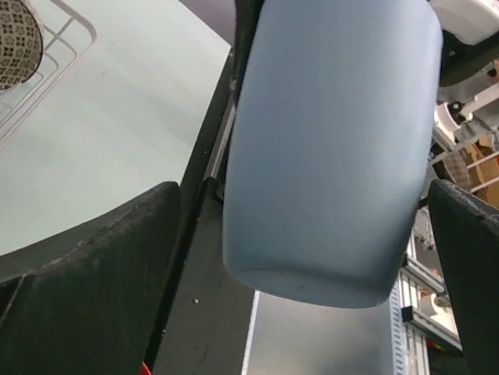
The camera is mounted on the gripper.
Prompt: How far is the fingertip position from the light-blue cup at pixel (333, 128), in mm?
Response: 35 mm

